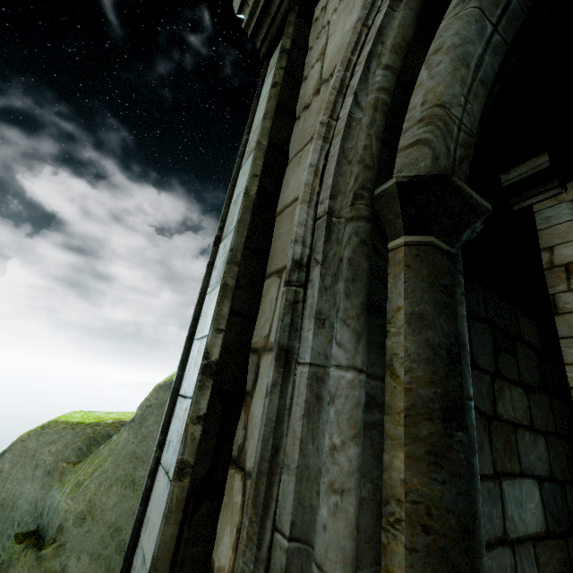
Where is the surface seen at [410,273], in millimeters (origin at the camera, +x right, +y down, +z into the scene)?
(385, -40, 891)

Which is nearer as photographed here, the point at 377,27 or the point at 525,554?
the point at 377,27

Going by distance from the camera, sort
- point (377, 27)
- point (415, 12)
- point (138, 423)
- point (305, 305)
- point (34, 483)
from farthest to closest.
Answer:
point (34, 483), point (138, 423), point (377, 27), point (415, 12), point (305, 305)

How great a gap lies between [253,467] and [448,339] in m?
0.66

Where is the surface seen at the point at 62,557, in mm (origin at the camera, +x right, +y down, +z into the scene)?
(-1985, 2397, 2535)

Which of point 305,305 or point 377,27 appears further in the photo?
point 377,27

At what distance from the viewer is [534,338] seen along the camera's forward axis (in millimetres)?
2795

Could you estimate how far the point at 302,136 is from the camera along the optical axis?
1.61 m

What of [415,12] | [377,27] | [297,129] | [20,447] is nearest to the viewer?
[415,12]

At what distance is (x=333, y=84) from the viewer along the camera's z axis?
1.22 metres

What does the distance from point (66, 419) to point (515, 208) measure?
6259mm

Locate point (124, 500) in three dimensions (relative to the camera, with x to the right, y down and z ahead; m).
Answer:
(-1.54, 2.02, 2.71)

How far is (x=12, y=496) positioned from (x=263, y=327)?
4439 mm

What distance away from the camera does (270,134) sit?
1.69m

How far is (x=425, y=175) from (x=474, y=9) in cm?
68

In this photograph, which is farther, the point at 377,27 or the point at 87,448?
the point at 87,448

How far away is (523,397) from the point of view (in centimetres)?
240

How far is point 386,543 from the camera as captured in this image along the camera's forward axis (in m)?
0.68

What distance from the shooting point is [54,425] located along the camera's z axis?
376 cm

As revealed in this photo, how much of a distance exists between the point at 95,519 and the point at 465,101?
4.07 meters

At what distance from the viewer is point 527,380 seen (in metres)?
2.51

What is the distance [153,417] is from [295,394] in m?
2.93

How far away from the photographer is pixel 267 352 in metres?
1.13
